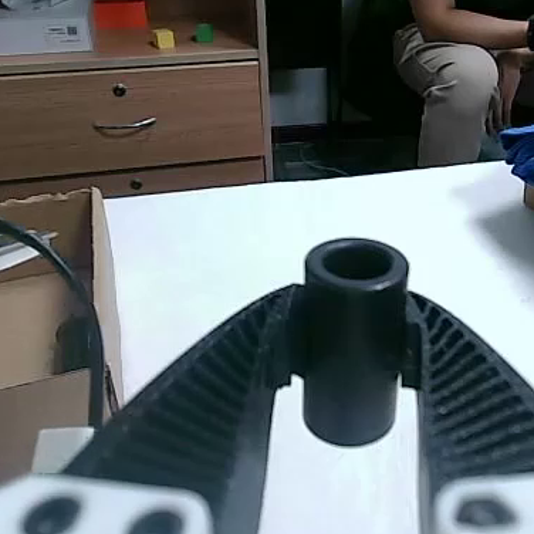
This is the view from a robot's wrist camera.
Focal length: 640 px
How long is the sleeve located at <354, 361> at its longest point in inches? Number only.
1.7

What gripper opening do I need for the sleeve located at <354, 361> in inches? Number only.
0.8

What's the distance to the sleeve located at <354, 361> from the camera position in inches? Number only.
4.8

